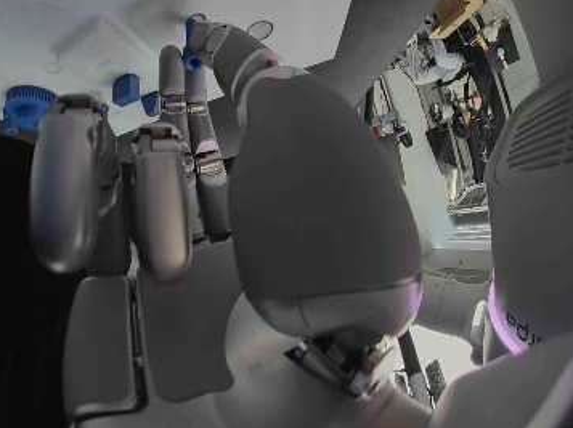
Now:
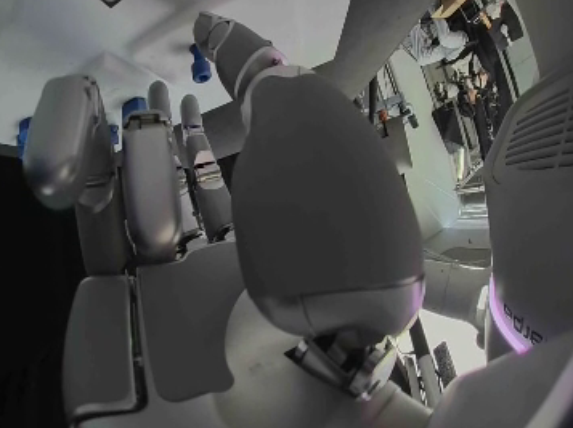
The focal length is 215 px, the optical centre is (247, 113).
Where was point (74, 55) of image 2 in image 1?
[68, 14]
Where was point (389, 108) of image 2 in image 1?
[383, 124]
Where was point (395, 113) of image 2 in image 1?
[389, 130]
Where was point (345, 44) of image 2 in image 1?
[346, 42]
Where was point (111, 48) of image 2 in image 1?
[107, 13]
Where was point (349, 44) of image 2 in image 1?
[349, 43]
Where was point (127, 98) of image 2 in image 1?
[119, 74]
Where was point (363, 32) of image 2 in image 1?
[364, 32]
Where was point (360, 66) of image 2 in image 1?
[359, 72]
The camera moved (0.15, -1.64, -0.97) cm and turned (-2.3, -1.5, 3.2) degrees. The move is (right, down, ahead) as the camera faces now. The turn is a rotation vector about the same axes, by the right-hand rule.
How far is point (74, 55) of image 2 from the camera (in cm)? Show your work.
In image 1: (68, 14)
Lens distortion: too large to triangulate
Depth ≈ 11.1 cm
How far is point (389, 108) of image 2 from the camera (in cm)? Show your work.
In image 1: (383, 124)
Lens distortion: too large to triangulate
Depth ≈ 149.0 cm
